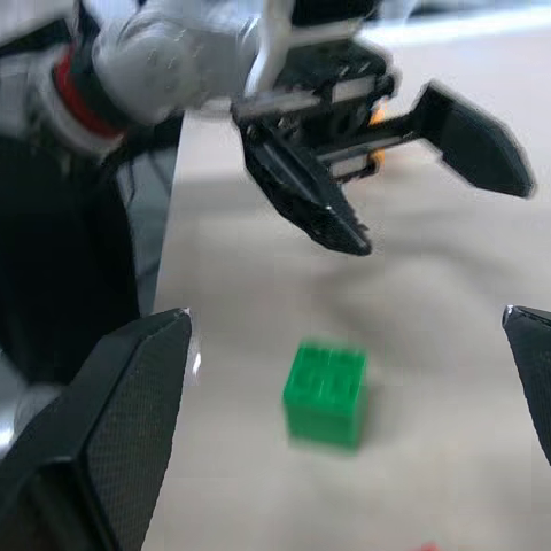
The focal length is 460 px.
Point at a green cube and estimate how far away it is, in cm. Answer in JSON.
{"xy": [325, 395], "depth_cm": 18.5}
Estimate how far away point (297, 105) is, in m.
0.20
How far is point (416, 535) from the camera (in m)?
0.17
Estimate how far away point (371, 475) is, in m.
0.19
